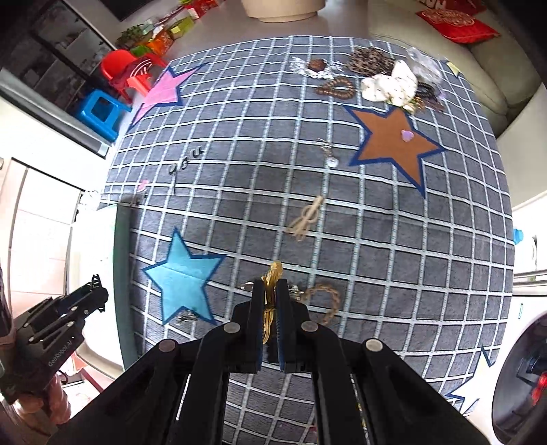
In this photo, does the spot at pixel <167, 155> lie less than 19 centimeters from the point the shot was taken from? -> no
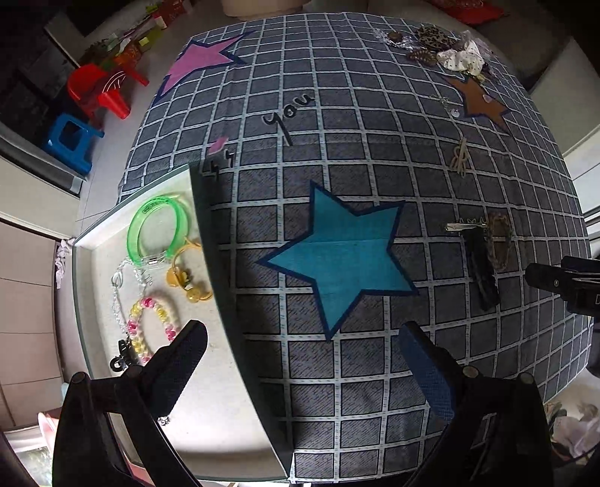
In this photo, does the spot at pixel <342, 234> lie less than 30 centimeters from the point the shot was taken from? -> yes
